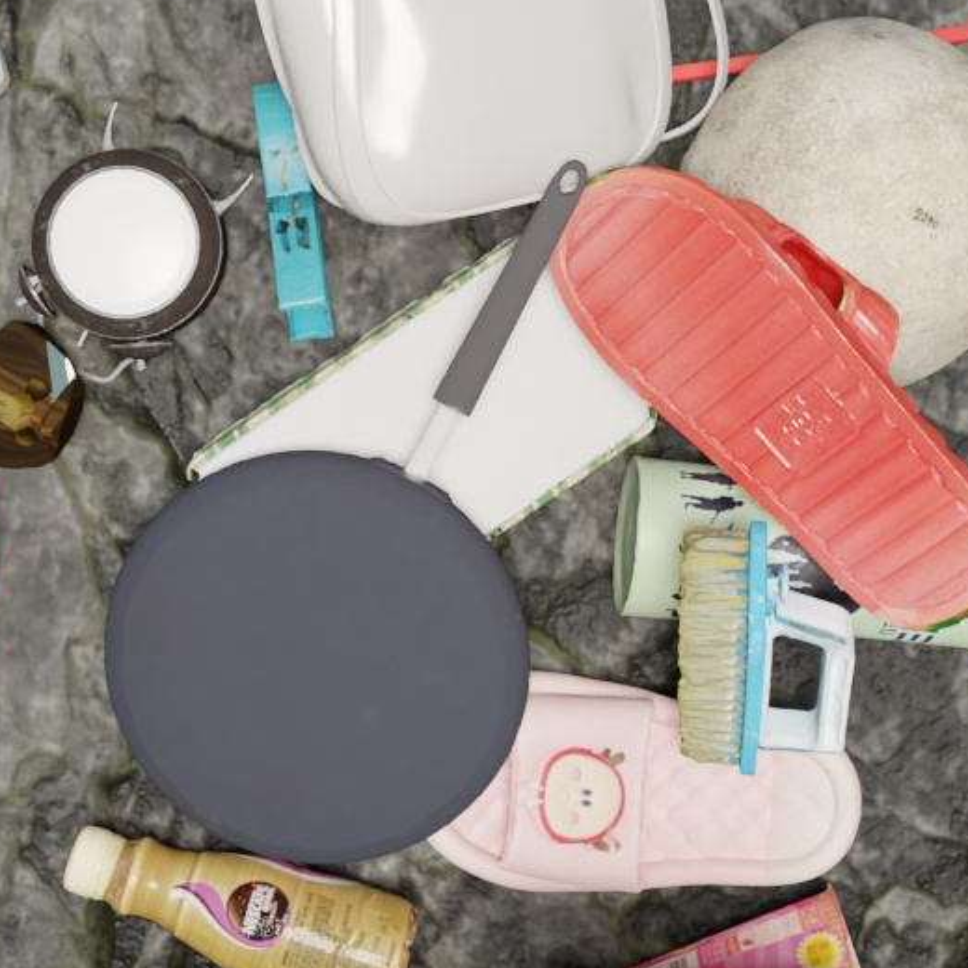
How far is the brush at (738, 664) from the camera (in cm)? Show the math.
Edge pixels: (752, 522), (752, 774)
True size across the view ≈ 11.0 cm
Size in the image = 774 - 522 = 252 px
Focal length ≈ 1710 px
Distance = focal length · true size / size in the image = 1710 · 11.0 / 252 = 74.6 cm
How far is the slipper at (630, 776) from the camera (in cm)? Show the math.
Edge pixels: (498, 771), (854, 841)
True size across the view ≈ 17.4 cm
Size in the image = √((854 - 498)² + (841 - 771)²) = 363 px
Distance = focal length · true size / size in the image = 1710 · 17.4 / 363 = 82.0 cm
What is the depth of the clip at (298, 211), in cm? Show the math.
Edge pixels: (275, 83), (310, 340)
True size across the view ≈ 12.0 cm
Size in the image = √((310 - 275)² + (340 - 83)²) = 259 px
Distance = focal length · true size / size in the image = 1710 · 12.0 / 259 = 79.2 cm
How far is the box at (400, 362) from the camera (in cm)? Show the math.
Edge pixels: (188, 474), (510, 253)
True size across the view ≈ 18.6 cm
Size in the image = √((510 - 188)² + (474 - 253)²) = 391 px
Distance = focal length · true size / size in the image = 1710 · 18.6 / 391 = 81.3 cm
